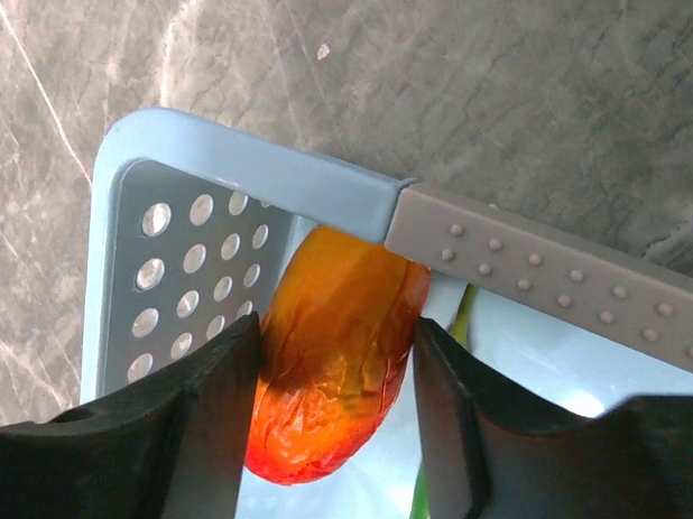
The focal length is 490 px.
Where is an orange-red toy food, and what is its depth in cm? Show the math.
Position in the image: (348, 302)
Edge pixels: (263, 344), (400, 384)
Span in the image = √((400 − 263)² + (384 − 344)²) = 143 px
Physical span ≈ 3.9 cm
Depth = focal length × physical span / span in the image = 490 × 3.9 / 143 = 13.4 cm
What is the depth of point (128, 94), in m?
0.196
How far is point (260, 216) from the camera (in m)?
0.156
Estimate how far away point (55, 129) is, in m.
0.217
